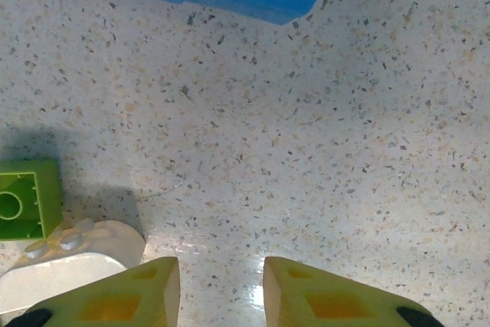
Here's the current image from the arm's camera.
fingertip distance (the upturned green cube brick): 11.0cm
